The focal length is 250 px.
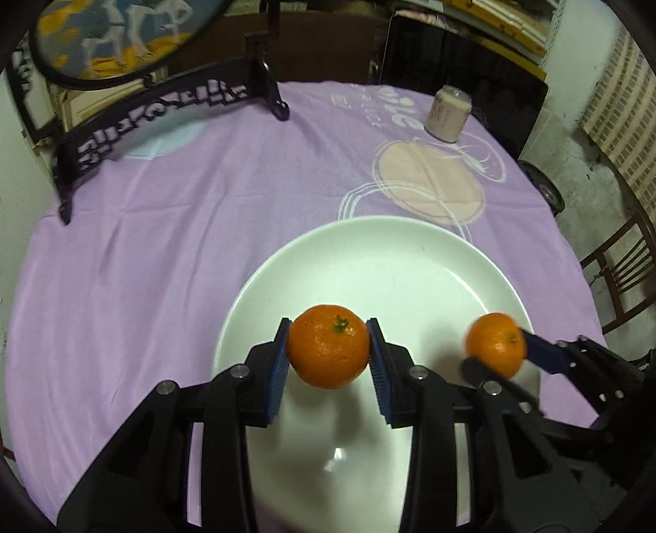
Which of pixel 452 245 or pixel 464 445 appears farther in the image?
pixel 452 245

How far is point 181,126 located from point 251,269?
30.5cm

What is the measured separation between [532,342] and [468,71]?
137.7 centimetres

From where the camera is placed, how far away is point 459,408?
63mm

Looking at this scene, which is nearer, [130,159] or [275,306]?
[275,306]

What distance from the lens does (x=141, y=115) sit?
0.246 m

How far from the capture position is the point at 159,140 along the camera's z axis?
0.298 metres

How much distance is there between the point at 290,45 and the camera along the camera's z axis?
68.9 cm

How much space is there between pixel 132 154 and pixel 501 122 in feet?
4.867

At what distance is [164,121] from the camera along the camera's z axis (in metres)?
0.315

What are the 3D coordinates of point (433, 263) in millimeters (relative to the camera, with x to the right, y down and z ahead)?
(94, 2, 210)

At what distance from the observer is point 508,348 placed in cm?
11.0

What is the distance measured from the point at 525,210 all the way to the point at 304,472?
419 mm

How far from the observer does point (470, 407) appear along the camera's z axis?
0.062 metres

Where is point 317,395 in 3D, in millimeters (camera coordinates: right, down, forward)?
(-7, 92, 155)

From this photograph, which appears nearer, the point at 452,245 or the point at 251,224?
the point at 452,245

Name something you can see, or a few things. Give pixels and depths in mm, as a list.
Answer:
- white plate (410, 254): 210 mm
- tangerine (329, 347): 95 mm
- purple tablecloth (163, 245): 205 mm
- dark carved stand (263, 80): 309 mm
- pale cup (446, 115): 322 mm

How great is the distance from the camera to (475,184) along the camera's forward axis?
30.3 cm
